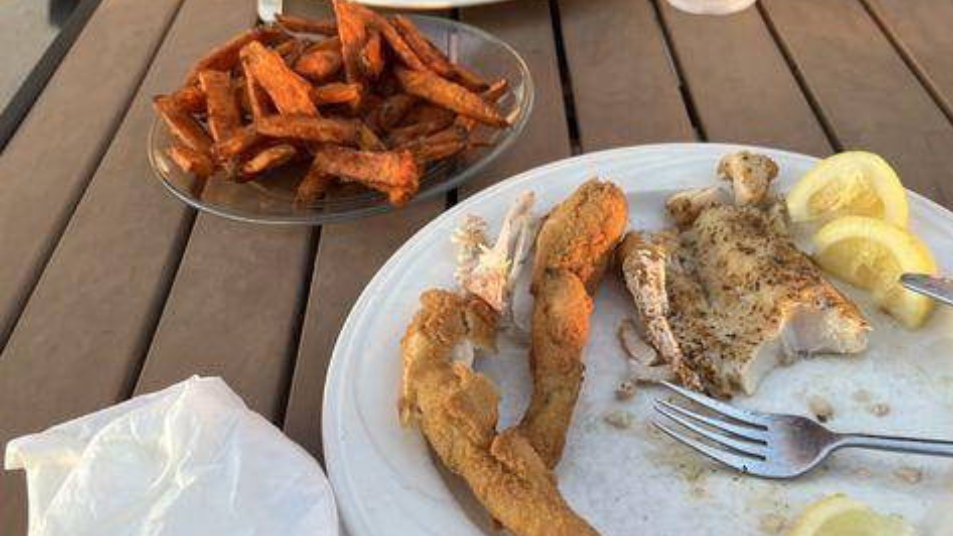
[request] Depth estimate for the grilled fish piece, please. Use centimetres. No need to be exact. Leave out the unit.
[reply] 50
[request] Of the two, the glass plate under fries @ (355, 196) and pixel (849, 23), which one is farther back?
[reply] pixel (849, 23)
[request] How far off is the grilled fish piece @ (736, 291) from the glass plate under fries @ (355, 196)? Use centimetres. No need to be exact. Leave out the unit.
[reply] 17
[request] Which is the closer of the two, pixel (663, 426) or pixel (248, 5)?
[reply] pixel (663, 426)
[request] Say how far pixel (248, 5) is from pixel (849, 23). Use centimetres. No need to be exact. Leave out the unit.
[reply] 35
